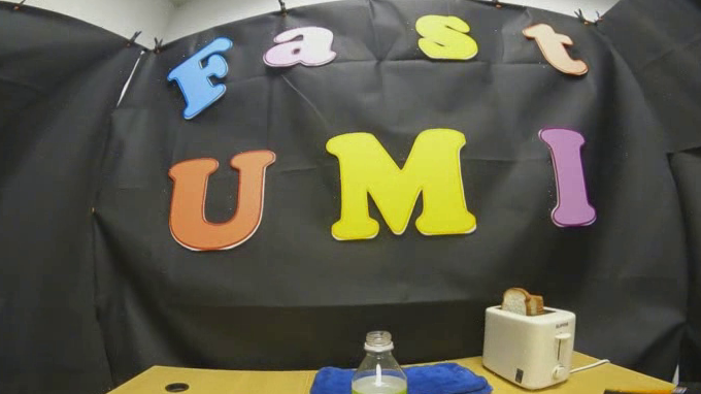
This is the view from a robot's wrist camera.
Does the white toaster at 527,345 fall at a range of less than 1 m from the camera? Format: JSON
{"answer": true}
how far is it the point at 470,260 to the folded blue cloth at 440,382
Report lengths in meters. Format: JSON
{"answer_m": 0.321}
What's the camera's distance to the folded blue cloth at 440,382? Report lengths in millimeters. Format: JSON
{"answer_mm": 490}
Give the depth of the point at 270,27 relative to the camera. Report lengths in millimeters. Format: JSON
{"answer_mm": 1014}
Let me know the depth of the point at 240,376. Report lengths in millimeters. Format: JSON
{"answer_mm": 606}
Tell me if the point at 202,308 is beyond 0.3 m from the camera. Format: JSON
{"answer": true}
